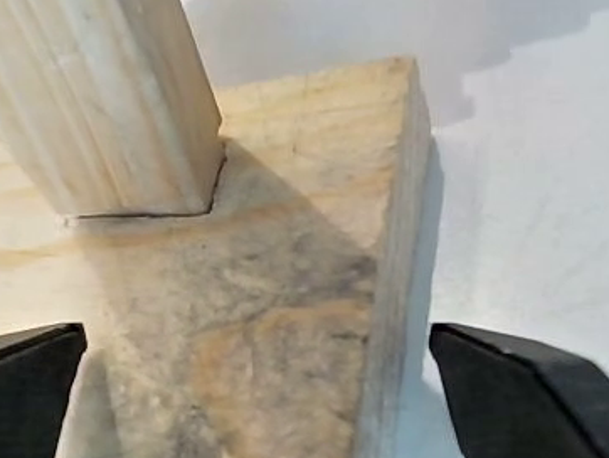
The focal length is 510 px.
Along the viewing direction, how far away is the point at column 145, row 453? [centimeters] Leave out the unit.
8.2
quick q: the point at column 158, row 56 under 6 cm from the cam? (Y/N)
N
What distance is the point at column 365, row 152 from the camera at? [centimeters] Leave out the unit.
11.5
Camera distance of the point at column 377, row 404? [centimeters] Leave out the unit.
9.3
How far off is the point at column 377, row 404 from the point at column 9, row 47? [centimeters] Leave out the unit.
10.0
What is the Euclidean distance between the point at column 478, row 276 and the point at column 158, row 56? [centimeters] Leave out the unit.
8.3
